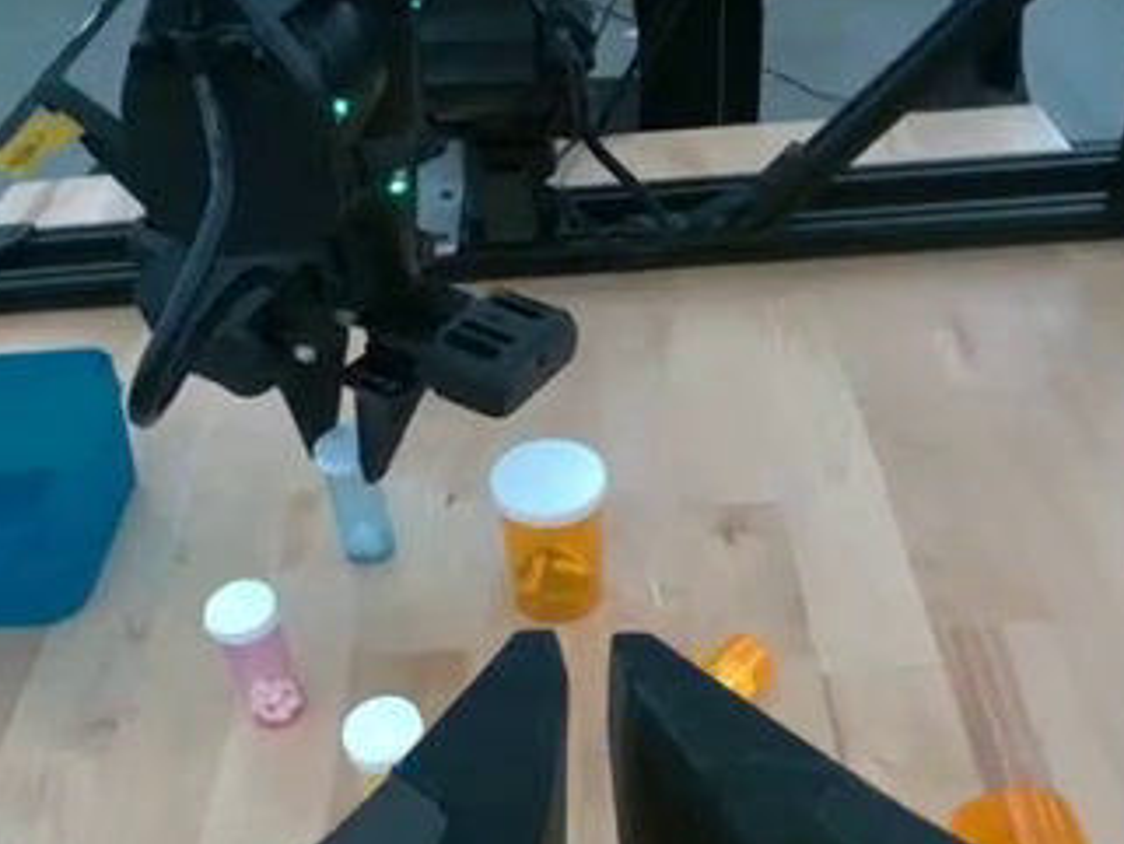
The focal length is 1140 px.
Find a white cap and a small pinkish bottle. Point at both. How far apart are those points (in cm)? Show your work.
White cap: pixel (551, 474), depth ≈ 44.6 cm
Small pinkish bottle: pixel (239, 614), depth ≈ 41.4 cm
Offset in the image plane ≈ 12.6 cm
Depth offset = 44.6 − 41.4 = 3.2 cm
Total distance = √(offset in the image plane² + depth offset²) = √(12.6² + 3.2²) = 13.0 cm
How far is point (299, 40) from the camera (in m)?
0.295
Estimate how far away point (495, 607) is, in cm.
48.4
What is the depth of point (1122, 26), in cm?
273.5
